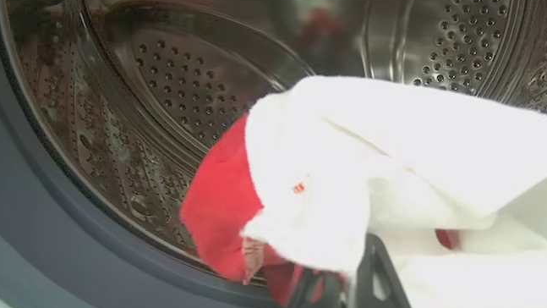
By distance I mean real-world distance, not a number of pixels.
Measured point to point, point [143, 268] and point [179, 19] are 29 cm apart.
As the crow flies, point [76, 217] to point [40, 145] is 4 cm.
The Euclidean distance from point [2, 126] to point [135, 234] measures 9 cm.
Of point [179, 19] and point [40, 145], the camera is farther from point [179, 19].
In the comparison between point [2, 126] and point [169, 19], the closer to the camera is point [2, 126].
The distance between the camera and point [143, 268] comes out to 24 cm.
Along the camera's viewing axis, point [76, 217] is 23 cm out.
